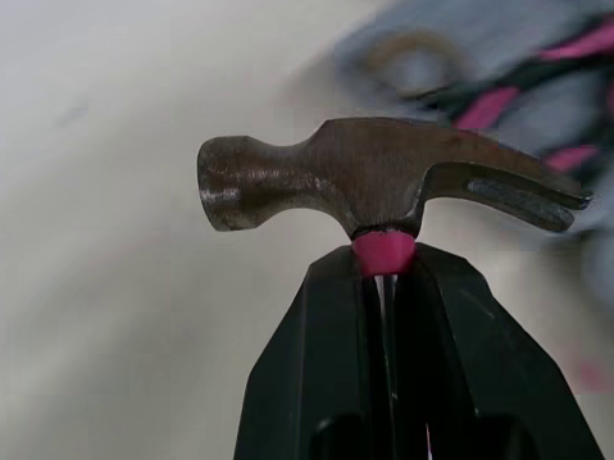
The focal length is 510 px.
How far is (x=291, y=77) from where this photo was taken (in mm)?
211

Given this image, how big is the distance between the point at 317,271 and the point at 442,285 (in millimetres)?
22

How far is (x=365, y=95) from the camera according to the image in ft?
0.66

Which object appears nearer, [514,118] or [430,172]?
[430,172]

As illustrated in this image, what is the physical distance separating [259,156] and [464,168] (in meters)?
0.04

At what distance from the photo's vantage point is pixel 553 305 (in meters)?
0.16

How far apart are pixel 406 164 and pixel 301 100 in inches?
4.70

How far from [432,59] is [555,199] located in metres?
0.12

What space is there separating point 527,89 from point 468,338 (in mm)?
151

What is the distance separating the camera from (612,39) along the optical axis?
0.19 metres

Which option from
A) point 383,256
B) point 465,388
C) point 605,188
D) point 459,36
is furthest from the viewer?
point 459,36

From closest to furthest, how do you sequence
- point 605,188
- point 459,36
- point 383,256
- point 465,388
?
1. point 465,388
2. point 383,256
3. point 605,188
4. point 459,36

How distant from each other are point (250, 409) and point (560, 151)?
150 mm

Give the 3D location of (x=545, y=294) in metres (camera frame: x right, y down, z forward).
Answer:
(0.076, 0.021, 0.158)

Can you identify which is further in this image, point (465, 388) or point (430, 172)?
point (430, 172)

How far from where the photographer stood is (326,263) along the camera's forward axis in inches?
3.58

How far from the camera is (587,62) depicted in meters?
0.19

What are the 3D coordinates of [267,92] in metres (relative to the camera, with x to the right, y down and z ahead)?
(-0.016, -0.057, 0.210)

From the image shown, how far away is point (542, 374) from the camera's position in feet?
0.20

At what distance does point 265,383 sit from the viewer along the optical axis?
2.58 inches

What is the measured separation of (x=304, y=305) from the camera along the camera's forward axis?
7.6 centimetres

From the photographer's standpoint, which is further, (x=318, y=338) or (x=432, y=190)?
(x=432, y=190)

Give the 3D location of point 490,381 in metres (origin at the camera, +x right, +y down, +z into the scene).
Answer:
(0.022, 0.018, 0.060)
